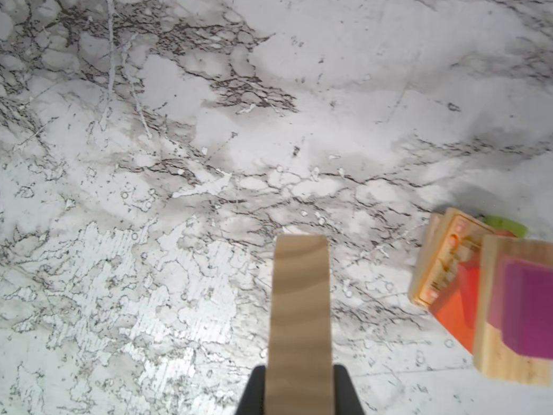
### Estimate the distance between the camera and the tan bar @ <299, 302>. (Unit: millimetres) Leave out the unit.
86

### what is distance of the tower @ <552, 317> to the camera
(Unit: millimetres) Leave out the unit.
126

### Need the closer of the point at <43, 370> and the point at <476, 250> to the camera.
point at <476, 250>

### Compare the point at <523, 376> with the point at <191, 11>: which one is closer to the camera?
point at <523, 376>

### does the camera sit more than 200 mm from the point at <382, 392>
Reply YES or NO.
YES

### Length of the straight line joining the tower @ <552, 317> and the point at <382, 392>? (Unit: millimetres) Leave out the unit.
154

